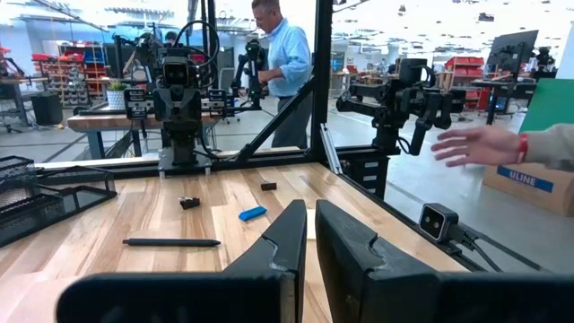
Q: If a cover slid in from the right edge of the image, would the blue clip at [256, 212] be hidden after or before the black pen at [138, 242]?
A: before
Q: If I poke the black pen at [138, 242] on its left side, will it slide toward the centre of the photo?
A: yes
